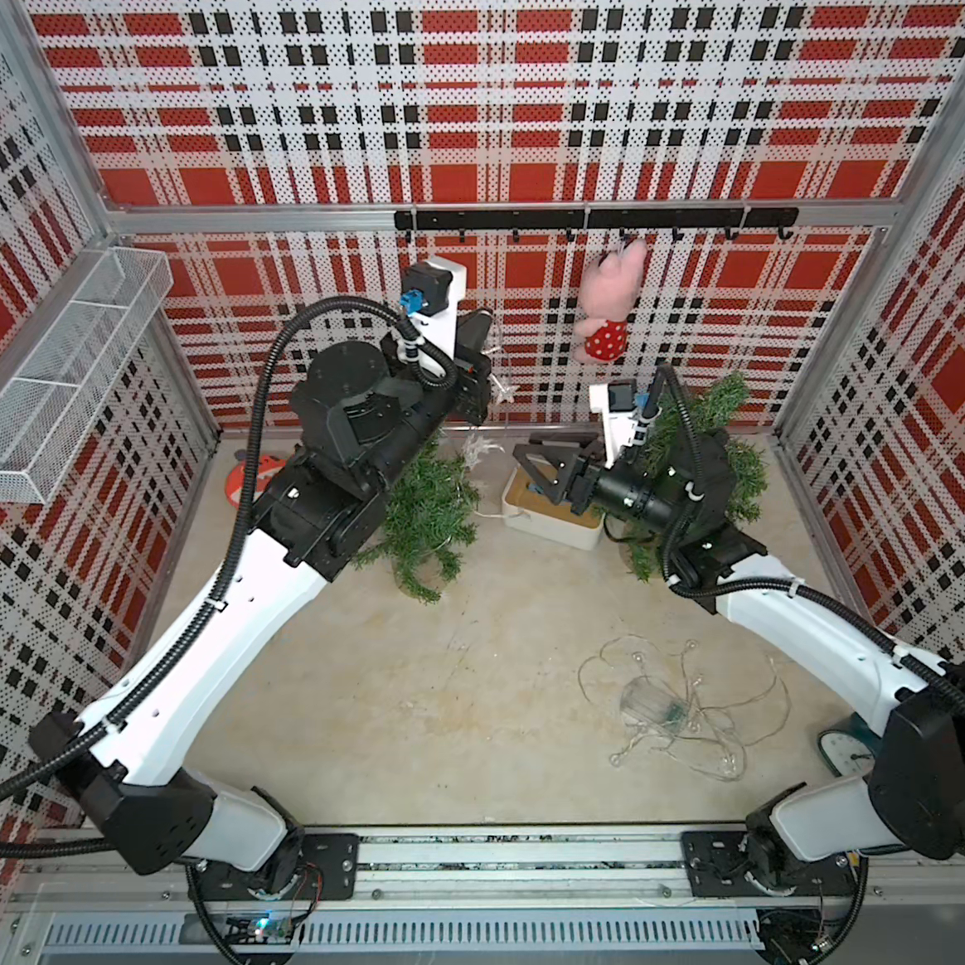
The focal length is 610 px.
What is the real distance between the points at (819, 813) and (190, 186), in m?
1.11
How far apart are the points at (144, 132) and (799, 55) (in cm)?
87.1
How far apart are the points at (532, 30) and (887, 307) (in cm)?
69.3
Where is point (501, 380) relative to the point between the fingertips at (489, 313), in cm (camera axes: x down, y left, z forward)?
5.2, -1.5, 6.1
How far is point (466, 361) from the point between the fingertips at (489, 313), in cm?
9.7
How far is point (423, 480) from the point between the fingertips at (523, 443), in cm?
13.7
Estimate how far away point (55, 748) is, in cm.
40.0
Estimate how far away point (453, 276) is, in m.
0.46
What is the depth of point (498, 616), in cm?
96.7
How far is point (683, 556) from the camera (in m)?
0.61
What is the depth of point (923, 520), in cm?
90.8
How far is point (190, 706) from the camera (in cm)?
41.2
